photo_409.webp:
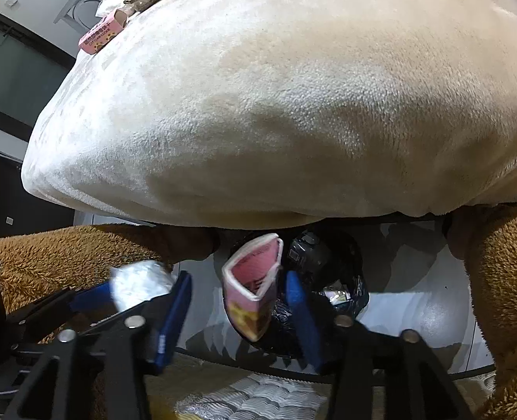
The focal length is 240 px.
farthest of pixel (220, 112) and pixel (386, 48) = pixel (220, 112)
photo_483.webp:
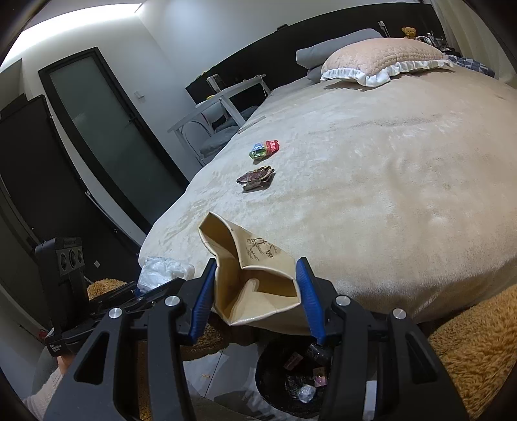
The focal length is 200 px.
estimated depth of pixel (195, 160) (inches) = 61.1
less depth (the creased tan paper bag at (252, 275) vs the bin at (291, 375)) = creased tan paper bag
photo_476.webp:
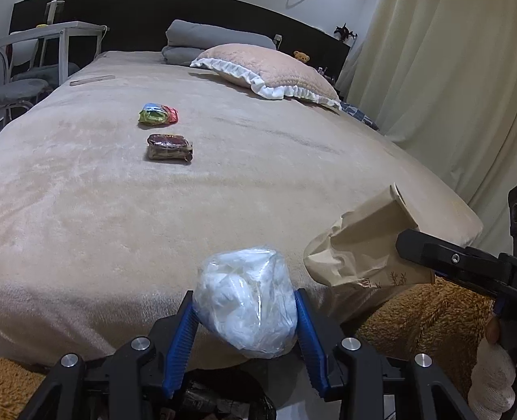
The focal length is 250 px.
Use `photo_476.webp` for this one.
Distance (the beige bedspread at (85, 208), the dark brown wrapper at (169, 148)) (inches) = 5.1
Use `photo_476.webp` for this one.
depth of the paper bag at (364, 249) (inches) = 6.0
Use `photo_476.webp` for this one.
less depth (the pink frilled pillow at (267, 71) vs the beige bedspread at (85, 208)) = beige bedspread
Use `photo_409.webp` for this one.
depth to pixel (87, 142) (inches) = 5.3
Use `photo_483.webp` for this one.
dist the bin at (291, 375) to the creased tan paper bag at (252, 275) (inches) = 21.6
